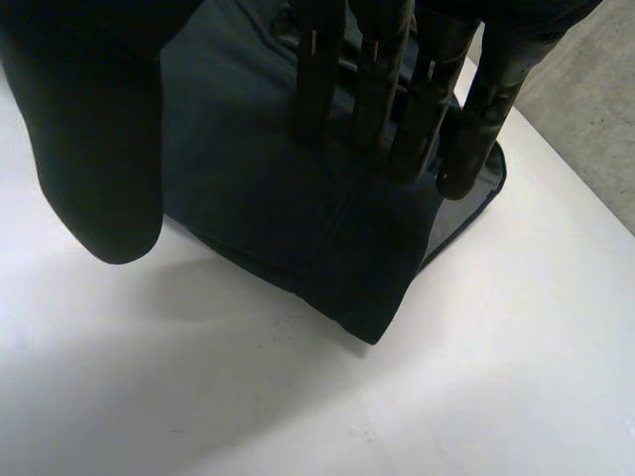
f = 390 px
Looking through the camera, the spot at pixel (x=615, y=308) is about 33.2 cm away.
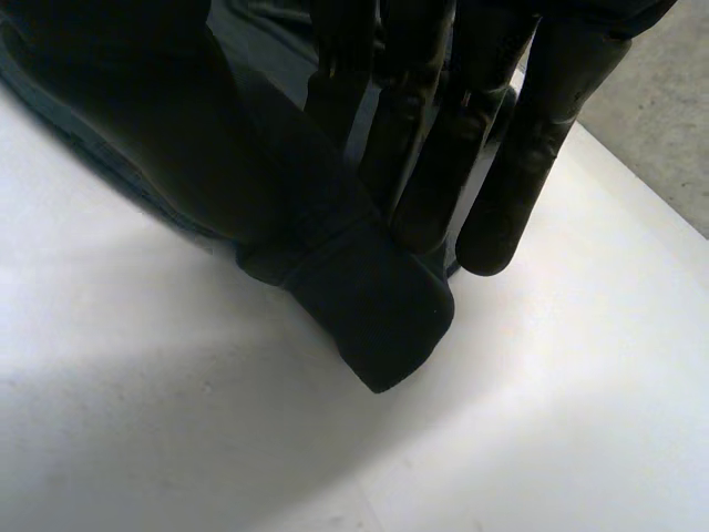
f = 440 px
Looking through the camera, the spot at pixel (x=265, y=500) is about 9.7 cm away.
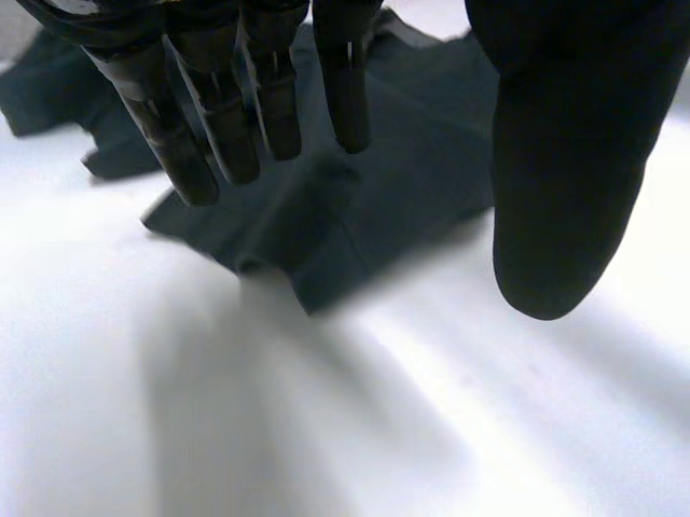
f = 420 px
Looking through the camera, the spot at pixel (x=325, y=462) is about 17.6 cm away.
